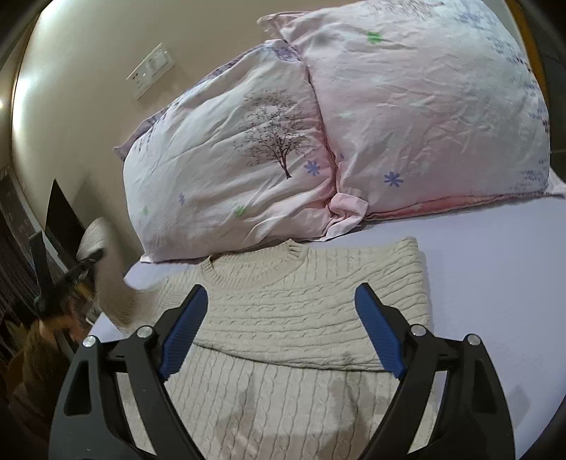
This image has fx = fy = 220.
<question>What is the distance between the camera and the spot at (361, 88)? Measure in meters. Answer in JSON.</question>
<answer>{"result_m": 0.227}</answer>
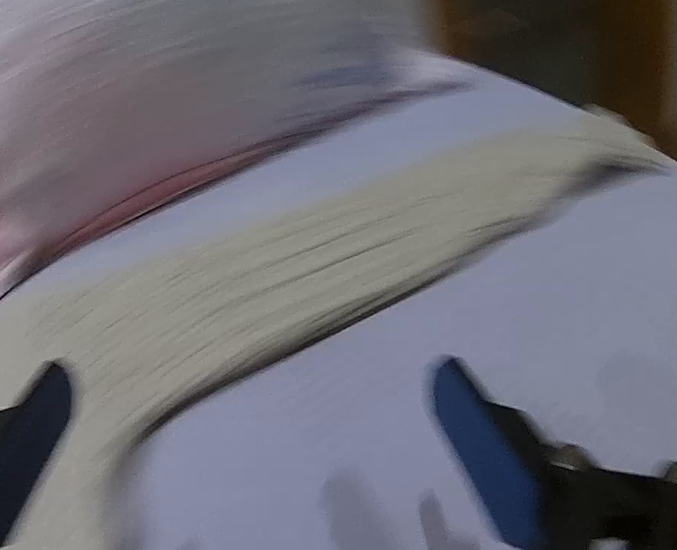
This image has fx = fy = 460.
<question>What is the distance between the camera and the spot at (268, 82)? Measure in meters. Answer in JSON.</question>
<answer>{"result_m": 0.353}</answer>
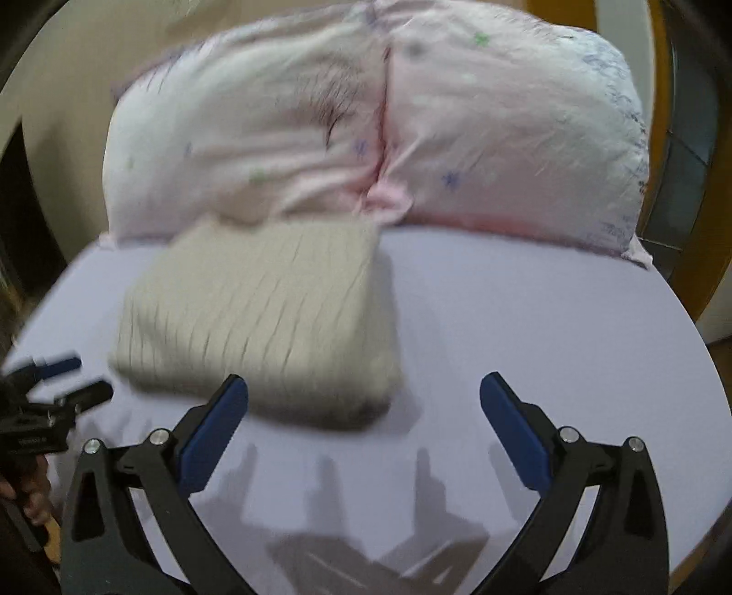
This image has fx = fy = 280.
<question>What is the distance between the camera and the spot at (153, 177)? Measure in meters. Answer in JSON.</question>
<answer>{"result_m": 0.313}</answer>
